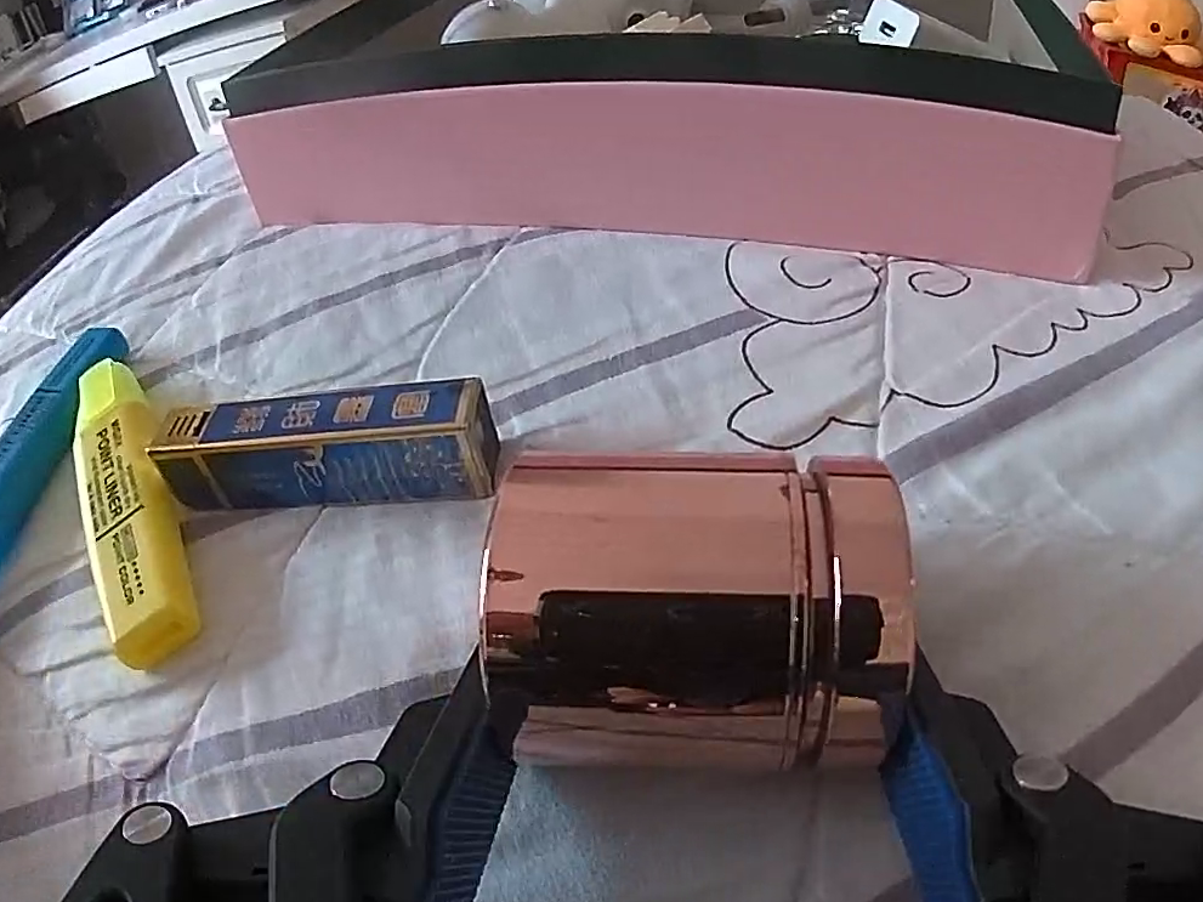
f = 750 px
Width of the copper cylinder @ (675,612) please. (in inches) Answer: 2.0 inches
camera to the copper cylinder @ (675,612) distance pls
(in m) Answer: 0.086 metres
